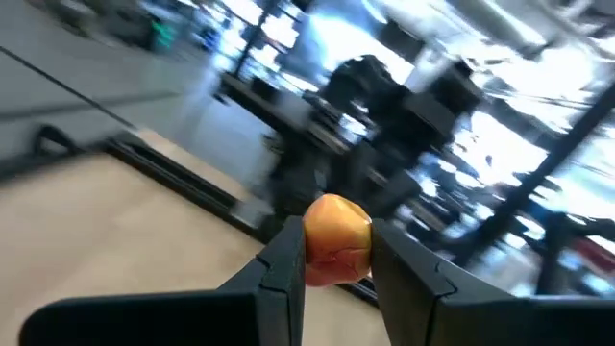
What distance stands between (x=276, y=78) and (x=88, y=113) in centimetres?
196.6

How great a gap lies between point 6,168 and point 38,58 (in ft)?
9.706

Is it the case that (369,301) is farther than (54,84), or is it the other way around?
(54,84)

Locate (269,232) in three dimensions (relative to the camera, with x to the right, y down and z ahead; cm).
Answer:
(-8.4, 11.6, 64.8)

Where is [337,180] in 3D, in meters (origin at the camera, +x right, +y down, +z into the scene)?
(0.028, 0.004, 0.320)

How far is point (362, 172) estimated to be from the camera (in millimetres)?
305

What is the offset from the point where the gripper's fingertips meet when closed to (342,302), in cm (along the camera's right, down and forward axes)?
(5.5, 23.5, 51.6)

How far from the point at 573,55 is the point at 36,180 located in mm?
4256

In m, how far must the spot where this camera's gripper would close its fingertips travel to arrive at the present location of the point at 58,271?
0.416

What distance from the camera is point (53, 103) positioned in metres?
2.179

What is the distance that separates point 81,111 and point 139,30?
8.299 ft

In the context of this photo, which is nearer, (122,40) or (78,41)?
(78,41)

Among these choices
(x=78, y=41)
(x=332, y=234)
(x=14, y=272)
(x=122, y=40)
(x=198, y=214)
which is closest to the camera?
(x=332, y=234)

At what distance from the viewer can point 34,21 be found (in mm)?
3096

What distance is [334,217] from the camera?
0.104m

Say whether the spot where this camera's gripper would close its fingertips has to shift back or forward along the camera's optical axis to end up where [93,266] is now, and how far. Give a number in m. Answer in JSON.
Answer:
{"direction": "forward", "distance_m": 0.290}

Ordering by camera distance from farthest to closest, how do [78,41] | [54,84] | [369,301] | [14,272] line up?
[78,41], [54,84], [369,301], [14,272]

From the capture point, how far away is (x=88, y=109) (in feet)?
7.737

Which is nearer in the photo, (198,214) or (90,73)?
(198,214)

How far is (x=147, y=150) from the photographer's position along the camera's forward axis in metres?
0.662

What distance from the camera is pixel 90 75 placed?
111.06 inches

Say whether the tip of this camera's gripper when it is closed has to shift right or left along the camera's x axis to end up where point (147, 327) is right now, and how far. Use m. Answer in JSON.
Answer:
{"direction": "left", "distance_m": 0.029}

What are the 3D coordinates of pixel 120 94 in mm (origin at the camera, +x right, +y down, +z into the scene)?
(-1730, -746, 2820)

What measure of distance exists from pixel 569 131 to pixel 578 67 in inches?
141.17

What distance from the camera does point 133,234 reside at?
1.565 ft

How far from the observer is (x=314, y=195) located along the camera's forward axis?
62.2cm

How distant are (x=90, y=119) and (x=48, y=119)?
0.283 m
